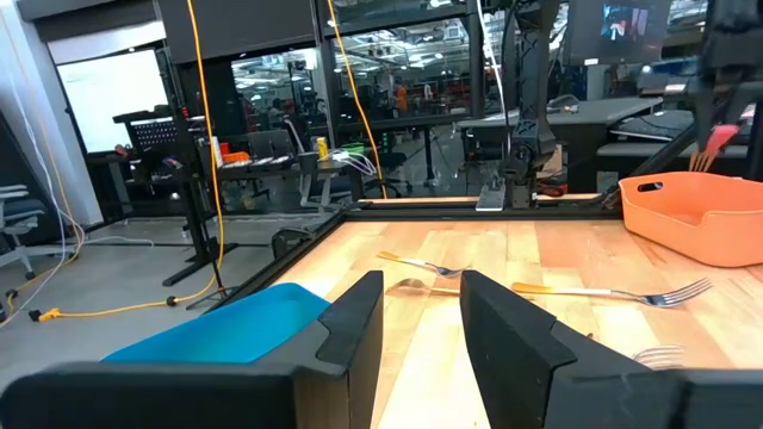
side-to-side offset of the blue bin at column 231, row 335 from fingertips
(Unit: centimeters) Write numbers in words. eighteen centimetres left
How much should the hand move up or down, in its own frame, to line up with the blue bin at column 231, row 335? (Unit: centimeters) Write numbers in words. twenty-one centimetres down
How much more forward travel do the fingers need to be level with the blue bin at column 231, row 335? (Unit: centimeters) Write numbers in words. twenty-five centimetres
